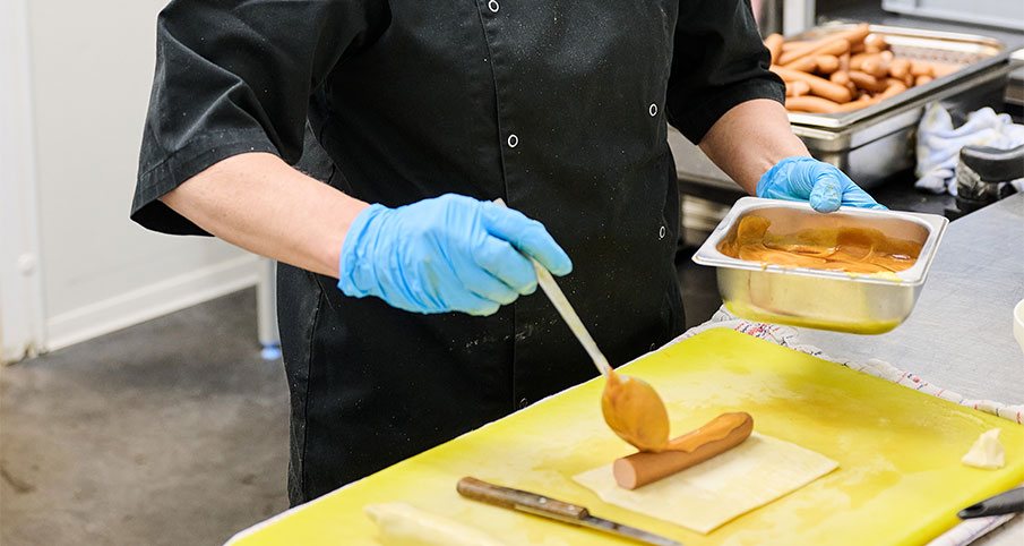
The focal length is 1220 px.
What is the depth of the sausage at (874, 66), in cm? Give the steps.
Endpoints: (860, 64), (890, 64)
Actual size ≈ 6.3 cm
Size in the image = 890 - 860 = 30 px
Depth = focal length · actual size / size in the image = 1220 · 6.3 / 30 = 256.2 cm
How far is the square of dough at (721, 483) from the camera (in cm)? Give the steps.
Endpoints: (572, 478), (838, 465)
Actual size ≈ 26.1 cm
Size in the image = √((838 - 572)² + (478 - 465)²) = 266 px
Depth = focal length · actual size / size in the image = 1220 · 26.1 / 266 = 119.7 cm
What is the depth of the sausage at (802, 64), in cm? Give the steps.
Endpoints: (784, 66), (816, 66)
Actual size ≈ 6.9 cm
Size in the image = 816 - 784 = 32 px
Depth = focal length · actual size / size in the image = 1220 · 6.9 / 32 = 263.1 cm
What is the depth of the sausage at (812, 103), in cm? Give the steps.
Endpoints: (785, 103), (840, 105)
Actual size ≈ 10.7 cm
Size in the image = √((840 - 785)² + (105 - 103)²) = 55 px
Depth = focal length · actual size / size in the image = 1220 · 10.7 / 55 = 237.3 cm
